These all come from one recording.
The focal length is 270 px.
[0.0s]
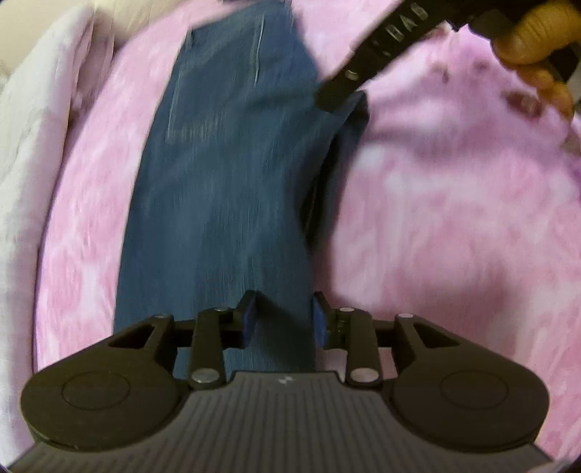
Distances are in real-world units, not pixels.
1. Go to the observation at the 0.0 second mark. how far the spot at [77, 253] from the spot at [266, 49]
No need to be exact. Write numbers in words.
three hundred twenty-nine millimetres
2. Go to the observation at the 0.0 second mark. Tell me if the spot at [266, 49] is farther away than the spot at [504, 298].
yes
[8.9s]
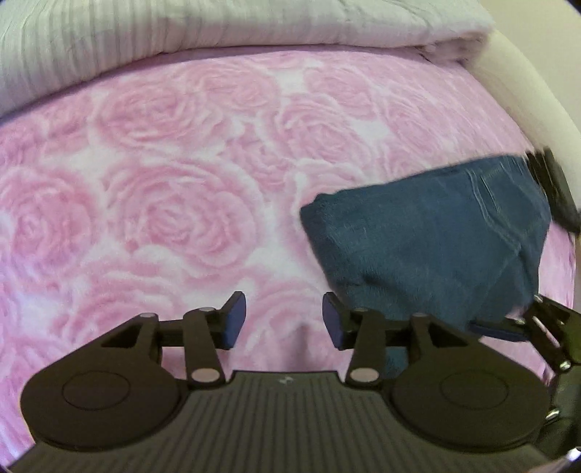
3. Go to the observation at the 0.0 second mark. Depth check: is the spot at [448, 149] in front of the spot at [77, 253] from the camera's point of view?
yes
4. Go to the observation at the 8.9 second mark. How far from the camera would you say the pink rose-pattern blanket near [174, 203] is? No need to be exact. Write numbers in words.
one hundred seventy-two millimetres
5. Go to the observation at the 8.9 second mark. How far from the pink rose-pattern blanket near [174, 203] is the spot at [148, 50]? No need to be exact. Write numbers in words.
two hundred eight millimetres
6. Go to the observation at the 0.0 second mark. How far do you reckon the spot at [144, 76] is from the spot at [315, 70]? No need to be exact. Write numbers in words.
three hundred fifty-seven millimetres
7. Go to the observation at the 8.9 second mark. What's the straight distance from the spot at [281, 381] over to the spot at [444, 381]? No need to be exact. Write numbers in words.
forty-two millimetres
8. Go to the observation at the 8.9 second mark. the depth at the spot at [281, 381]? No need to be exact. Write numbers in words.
sixty-one millimetres
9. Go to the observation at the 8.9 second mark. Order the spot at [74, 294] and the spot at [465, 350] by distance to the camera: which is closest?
the spot at [465, 350]
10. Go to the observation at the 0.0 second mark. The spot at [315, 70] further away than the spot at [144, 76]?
no
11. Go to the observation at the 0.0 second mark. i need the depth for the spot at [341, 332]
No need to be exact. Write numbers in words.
ninety-four millimetres
